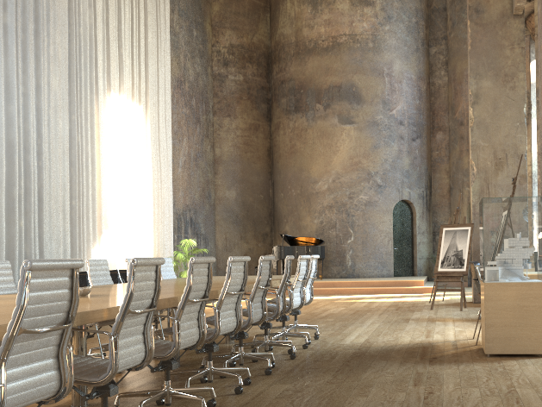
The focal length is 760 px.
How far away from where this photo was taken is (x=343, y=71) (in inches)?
874

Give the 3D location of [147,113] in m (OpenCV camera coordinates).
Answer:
(-2.79, -2.03, 17.75)

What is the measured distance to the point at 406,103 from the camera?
2248cm

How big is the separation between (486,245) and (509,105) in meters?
38.7

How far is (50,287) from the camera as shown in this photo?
3.12 m

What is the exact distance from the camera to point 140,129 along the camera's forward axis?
17372mm

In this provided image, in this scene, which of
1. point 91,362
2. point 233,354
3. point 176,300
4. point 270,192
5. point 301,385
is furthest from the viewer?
point 270,192

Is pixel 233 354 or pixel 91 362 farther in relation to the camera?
pixel 233 354

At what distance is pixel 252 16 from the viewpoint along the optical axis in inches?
948

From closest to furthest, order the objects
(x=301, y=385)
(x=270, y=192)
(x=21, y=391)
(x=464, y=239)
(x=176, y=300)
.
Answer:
(x=21, y=391) < (x=176, y=300) < (x=301, y=385) < (x=464, y=239) < (x=270, y=192)

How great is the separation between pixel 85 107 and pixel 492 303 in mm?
9942

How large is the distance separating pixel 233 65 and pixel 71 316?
68.3ft

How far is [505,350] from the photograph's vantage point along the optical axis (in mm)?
7063

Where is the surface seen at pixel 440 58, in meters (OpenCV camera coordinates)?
(5.28, -4.50, 23.53)

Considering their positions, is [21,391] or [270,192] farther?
[270,192]

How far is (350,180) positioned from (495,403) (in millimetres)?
17183

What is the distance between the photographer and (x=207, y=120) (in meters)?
22.7

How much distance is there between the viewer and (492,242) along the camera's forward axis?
175ft

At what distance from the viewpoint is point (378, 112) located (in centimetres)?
2211

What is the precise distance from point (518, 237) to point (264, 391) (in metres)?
24.0

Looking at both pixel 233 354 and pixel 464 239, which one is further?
pixel 464 239

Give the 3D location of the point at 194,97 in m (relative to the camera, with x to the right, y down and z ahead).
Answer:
(-2.11, -2.92, 21.59)

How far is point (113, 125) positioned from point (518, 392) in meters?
12.2
